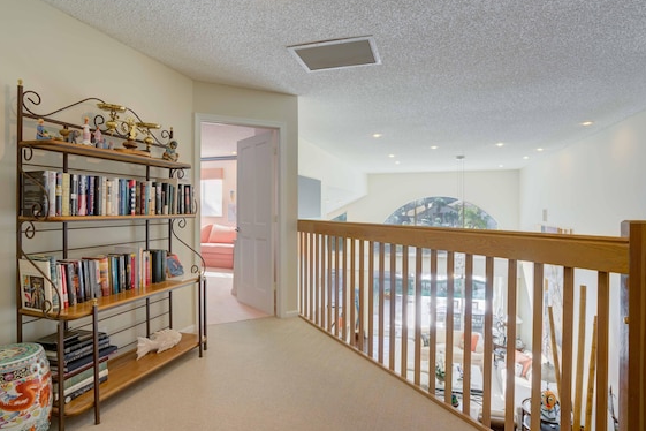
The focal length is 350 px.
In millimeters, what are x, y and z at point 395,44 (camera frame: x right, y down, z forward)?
(507, -1199, 2447)

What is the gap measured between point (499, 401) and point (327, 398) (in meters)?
5.33

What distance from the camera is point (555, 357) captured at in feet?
9.89

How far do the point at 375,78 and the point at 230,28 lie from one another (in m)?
1.39

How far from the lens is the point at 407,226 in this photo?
2.38 metres

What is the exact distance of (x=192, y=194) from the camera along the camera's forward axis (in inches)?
115

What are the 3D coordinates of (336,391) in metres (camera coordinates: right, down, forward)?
(0.09, 1.10, 2.23)

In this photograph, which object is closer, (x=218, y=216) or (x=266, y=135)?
(x=266, y=135)

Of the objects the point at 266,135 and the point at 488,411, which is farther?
the point at 266,135

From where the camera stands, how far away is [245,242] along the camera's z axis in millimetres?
4142

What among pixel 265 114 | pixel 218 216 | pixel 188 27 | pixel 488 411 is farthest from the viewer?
pixel 218 216

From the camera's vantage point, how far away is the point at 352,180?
932 centimetres

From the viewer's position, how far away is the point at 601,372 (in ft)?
4.63

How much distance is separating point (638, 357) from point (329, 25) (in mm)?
2216

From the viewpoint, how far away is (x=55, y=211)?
1.82 meters

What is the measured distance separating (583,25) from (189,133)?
303 centimetres

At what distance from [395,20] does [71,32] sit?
6.56 feet

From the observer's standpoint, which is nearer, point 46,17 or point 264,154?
point 46,17

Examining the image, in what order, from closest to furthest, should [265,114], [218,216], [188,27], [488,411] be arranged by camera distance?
[488,411], [188,27], [265,114], [218,216]

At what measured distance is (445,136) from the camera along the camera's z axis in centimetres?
556

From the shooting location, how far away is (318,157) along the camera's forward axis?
252 inches

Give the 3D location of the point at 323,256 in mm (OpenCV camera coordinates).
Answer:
(-1, 389, 3378)

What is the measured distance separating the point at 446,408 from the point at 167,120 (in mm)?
2937
